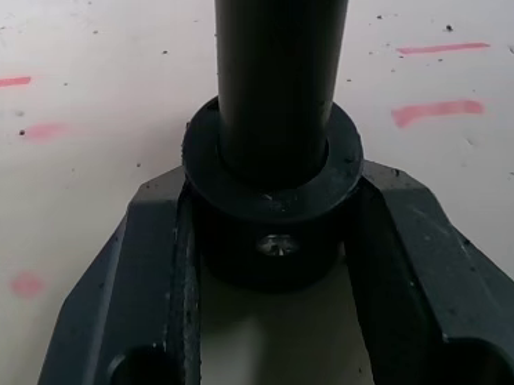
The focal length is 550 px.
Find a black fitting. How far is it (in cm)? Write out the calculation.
Position in the image: (271, 240)
Edge pixels: (193, 193), (346, 200)
Apparent size = √((346 − 193)² + (200 − 193)²) = 153 px
Physical size ≈ 2.3 cm
Depth = focal length × physical size ÷ apparent size = 550 × 2.3 ÷ 153 = 8.3 cm
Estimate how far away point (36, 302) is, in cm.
9.4
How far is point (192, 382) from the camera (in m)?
0.068
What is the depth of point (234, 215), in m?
0.078
